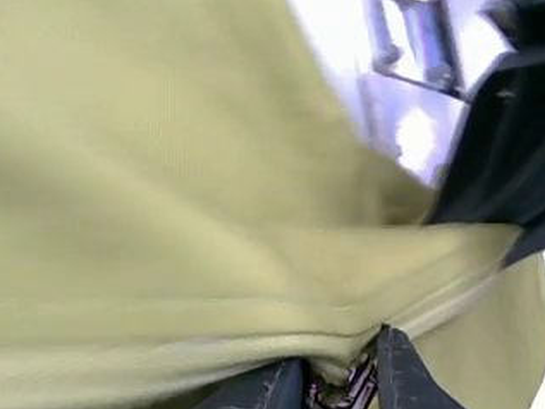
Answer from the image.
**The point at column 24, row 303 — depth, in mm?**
162mm

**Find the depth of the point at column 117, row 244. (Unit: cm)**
17.2cm

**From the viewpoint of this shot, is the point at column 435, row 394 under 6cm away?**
no

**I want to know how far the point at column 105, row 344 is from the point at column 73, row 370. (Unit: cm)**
0.9cm

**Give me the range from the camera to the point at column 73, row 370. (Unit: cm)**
15.4cm

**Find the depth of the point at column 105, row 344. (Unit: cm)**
15.9cm

